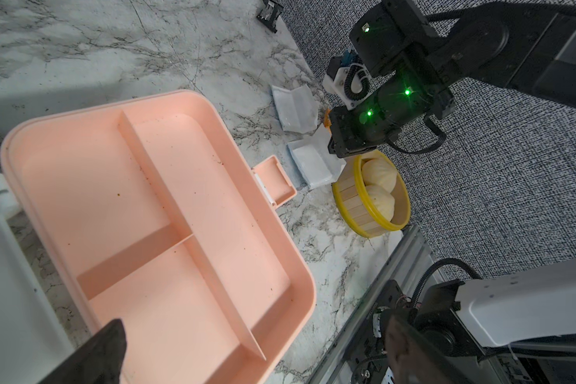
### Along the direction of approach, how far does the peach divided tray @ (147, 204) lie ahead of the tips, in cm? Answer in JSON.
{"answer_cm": 10.6}

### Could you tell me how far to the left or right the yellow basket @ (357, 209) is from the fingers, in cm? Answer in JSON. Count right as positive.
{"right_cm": 19.6}

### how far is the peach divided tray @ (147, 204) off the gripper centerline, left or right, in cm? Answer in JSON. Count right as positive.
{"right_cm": -7.7}

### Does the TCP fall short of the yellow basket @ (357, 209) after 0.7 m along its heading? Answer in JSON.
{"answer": false}

